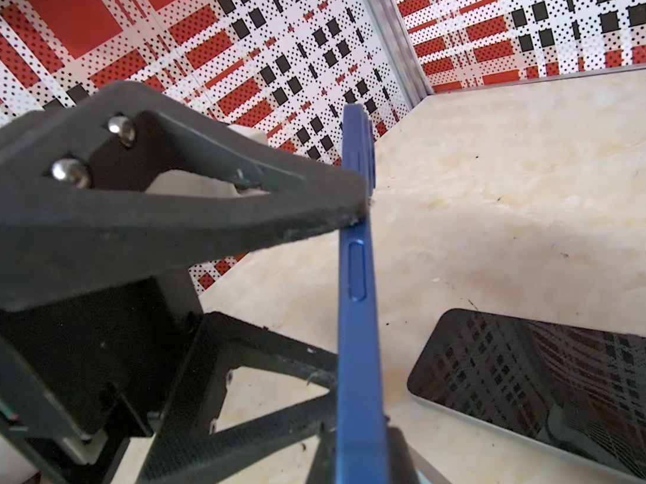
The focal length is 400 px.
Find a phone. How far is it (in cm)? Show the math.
Position in the image: (590, 393)
Opposite edges: (539, 445), (581, 328)
Size in the image = sqrt((581 - 539)**2 + (445 - 328)**2) = 124 px
Physical size ~ 6.8 cm
Depth = focal length * physical size / size in the image = 400 * 6.8 / 124 = 21.9 cm
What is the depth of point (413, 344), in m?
0.294
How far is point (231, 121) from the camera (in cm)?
59.5
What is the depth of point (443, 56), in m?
0.672
